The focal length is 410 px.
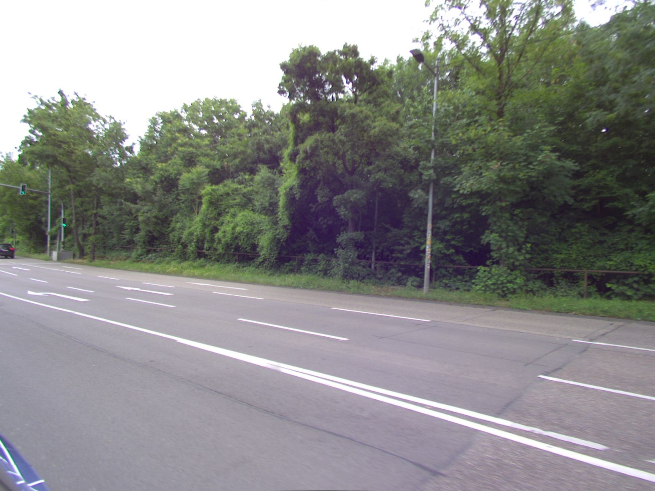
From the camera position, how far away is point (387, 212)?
17952mm

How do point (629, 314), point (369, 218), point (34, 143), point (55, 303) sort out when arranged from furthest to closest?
1. point (34, 143)
2. point (369, 218)
3. point (55, 303)
4. point (629, 314)

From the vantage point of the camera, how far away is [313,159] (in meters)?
15.6

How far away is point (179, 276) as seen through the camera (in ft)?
74.0

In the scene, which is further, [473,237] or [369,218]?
[369,218]

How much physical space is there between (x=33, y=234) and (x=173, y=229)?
36040 millimetres

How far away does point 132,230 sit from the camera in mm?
33955

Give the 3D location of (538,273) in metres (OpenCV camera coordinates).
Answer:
(6.65, 0.88, 12.90)

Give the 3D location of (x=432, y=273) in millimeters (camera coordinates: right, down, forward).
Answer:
(4078, 1045, 15923)

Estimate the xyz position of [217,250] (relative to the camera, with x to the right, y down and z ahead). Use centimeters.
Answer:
(-679, 28, 2530)

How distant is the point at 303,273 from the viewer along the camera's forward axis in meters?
19.0

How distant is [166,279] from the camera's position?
20.1 meters

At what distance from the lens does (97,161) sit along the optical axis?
1432 inches

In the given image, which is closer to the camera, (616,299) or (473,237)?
(616,299)

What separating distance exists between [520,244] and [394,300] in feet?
13.7

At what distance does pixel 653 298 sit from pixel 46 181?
5567 cm

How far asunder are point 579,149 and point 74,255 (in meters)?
44.3

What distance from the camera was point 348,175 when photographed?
721 inches

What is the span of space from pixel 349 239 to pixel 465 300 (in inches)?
342

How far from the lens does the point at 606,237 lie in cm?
1215

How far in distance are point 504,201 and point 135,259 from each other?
2839cm

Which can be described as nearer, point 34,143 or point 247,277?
point 247,277

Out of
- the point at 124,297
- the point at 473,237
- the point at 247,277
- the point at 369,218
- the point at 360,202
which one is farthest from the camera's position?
the point at 247,277
